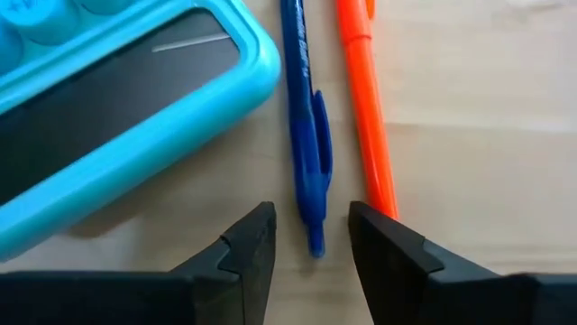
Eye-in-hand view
**Question:** vector from the fingertips to the teal calculator, camera axes (x right, y up, z backward), in m?
**Answer:** (-0.058, 0.047, 0.020)

